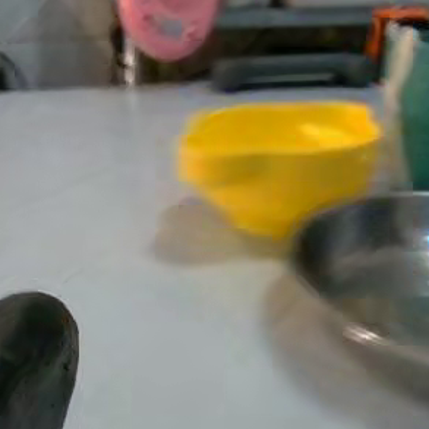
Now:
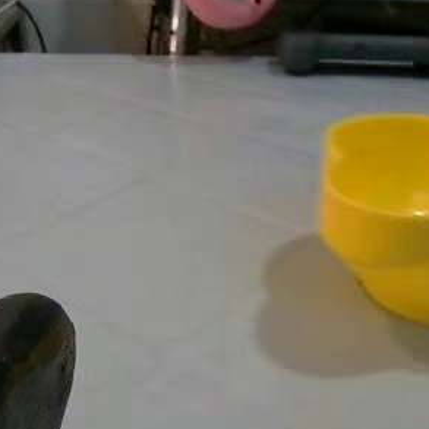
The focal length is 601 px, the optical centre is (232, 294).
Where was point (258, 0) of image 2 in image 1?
[190, 35]
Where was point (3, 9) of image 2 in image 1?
out of view
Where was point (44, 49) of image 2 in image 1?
[23, 89]
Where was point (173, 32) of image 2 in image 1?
[127, 66]
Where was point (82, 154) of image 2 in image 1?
[44, 160]
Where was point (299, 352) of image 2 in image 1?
[174, 258]
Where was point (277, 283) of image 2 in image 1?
[170, 224]
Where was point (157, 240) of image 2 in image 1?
[91, 207]
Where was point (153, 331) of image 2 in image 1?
[79, 254]
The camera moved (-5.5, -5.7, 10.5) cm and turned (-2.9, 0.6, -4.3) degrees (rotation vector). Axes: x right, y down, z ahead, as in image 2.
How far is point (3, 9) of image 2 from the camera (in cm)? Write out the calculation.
Same point in image 1: out of view, so can't triangulate
Depth by eye ≈ 78.6 cm
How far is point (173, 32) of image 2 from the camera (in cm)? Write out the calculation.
Same point in image 1: (127, 66)
Lens distortion: small
Corrected for the turn = (127, 66) rotated by (2.9, -0.6, 4.3) degrees = (137, 22)
Disparity in x = 137 − 173 = -36 px
Pixels from centre = 137 − 232 = -95 px
Depth = (focal length × move right − pixels from centre × move ahead) / disparity = (601 × (-5.5) − (-95) × 10.5) / (-36) = (-3305.5 − (-997.5)) / (-36) = -2308 / (-36) = 64.1 cm
